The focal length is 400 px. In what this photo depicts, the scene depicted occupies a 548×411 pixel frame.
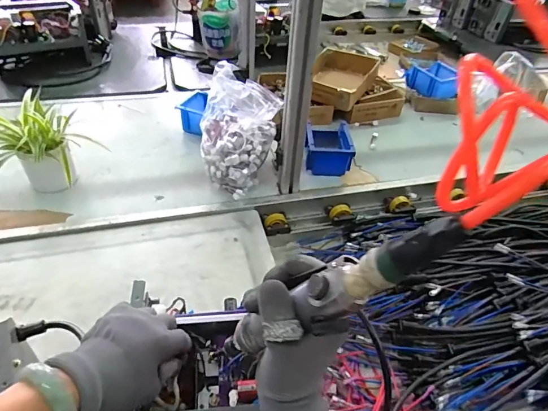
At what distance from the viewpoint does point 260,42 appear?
4.340 ft

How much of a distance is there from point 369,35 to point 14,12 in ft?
4.46

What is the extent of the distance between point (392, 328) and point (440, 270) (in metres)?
0.18

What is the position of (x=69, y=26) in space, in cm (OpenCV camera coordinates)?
(-62.6, -54.8, 121.6)

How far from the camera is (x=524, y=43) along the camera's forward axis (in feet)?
5.44

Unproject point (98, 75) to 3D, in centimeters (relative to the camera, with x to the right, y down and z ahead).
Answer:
(-54.7, -40.4, 123.3)

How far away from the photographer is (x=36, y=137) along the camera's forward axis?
2.393 feet

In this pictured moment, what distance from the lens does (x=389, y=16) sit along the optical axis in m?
2.00

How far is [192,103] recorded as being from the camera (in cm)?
99.5

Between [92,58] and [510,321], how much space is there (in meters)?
1.33

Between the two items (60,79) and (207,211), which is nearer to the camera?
(207,211)

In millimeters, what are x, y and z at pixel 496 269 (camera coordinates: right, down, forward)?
(440, 125, 783)

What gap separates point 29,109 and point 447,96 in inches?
41.18

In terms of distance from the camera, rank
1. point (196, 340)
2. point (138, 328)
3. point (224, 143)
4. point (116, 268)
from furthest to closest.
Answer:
point (224, 143) → point (116, 268) → point (196, 340) → point (138, 328)

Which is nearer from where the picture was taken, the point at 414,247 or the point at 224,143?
the point at 414,247

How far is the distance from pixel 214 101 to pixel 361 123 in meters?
0.46

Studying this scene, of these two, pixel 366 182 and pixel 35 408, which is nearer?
pixel 35 408

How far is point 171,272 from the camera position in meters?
0.70

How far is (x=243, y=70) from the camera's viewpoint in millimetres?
1119

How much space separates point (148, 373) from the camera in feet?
1.24

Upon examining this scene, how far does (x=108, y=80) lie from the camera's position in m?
1.23

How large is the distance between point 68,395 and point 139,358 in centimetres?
6.7

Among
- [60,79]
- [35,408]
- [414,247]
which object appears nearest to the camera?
[414,247]
